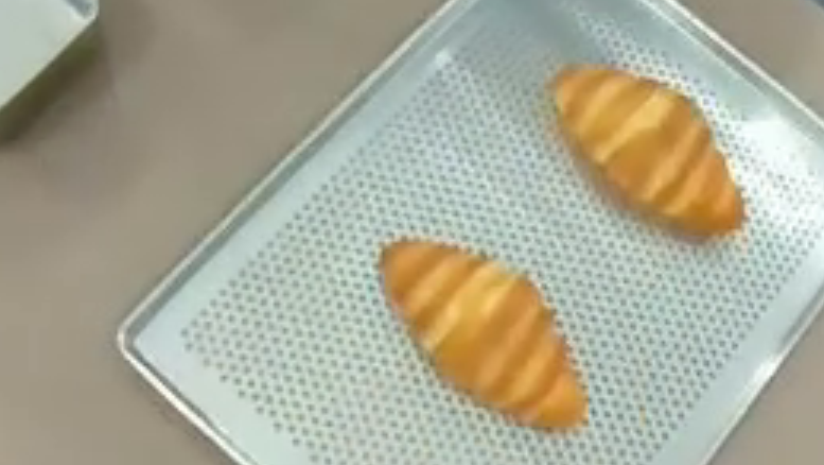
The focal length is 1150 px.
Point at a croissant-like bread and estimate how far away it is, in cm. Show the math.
Location: (478, 316)
Endpoints: (431, 244), (550, 428)
Apparent size = √((550 - 431)² + (428 - 244)²) = 219 px
Real size ≈ 12.4 cm
Depth = focal length × real size / apparent size = 1150 × 12.4 / 219 = 65.1 cm
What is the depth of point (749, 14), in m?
0.780
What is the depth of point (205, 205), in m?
0.673
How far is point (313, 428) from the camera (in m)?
0.638
